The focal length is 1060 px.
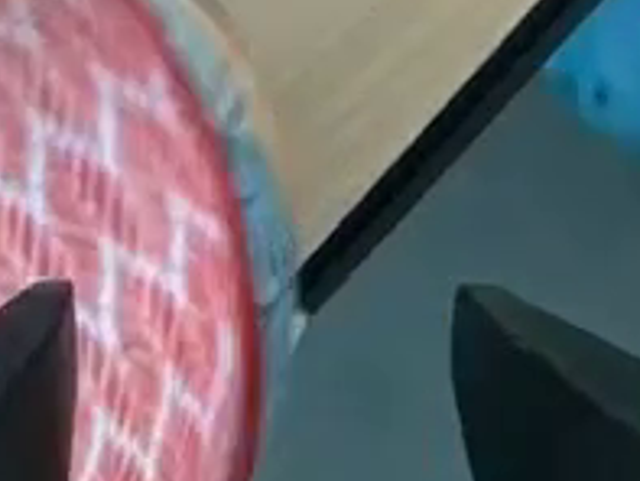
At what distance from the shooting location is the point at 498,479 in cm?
9.9

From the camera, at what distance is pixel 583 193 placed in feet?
3.444

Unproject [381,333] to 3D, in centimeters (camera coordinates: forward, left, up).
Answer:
(103.3, -5.4, -8.6)

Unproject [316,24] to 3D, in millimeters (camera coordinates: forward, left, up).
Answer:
(240, 1, 50)

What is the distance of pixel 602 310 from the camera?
1102mm

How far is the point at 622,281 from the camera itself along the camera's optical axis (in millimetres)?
1096

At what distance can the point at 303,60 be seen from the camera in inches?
9.57

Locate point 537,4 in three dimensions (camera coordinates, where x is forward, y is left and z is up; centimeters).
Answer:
(25.6, -5.1, 5.6)

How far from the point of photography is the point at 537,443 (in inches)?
3.56

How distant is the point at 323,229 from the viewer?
10.19 inches

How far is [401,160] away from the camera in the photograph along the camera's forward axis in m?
0.261

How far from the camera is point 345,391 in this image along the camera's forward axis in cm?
104.6
